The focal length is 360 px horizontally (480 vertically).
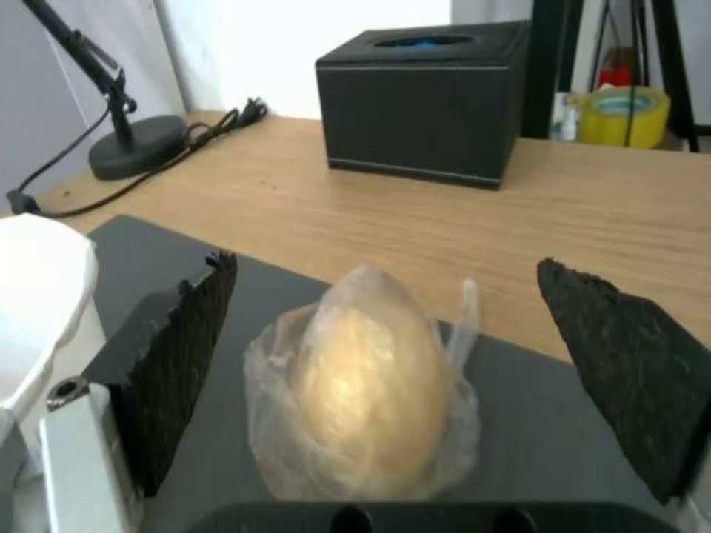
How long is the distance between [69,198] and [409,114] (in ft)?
1.52

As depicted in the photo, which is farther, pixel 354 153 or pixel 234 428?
pixel 354 153

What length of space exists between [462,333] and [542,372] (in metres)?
0.05

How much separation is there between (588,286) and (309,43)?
52.9 centimetres

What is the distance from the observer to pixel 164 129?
57.1cm

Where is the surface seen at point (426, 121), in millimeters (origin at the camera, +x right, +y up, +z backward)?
(71, 108, -361)

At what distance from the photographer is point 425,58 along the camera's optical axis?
34.1 cm

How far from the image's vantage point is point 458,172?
14.49 inches

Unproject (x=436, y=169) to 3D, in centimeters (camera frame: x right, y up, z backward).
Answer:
(8.4, 7.5, -37.9)

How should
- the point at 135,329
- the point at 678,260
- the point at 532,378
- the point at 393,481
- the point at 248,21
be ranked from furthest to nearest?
the point at 248,21 → the point at 678,260 → the point at 532,378 → the point at 393,481 → the point at 135,329

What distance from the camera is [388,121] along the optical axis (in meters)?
0.38

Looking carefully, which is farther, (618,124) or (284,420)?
(618,124)

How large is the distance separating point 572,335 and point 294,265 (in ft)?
0.82

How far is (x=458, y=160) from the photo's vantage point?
36.3cm

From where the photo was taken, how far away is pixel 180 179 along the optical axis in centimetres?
49.3

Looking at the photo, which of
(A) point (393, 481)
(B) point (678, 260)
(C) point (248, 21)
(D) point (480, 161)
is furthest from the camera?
(C) point (248, 21)

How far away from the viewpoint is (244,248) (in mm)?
352

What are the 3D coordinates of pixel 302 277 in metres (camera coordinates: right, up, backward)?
(-0.045, -0.007, -0.306)

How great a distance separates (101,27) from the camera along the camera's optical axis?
2.288 ft

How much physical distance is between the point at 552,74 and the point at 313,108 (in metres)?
0.36

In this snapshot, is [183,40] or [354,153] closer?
[354,153]

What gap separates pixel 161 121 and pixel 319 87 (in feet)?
1.12

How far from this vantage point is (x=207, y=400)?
0.755 feet
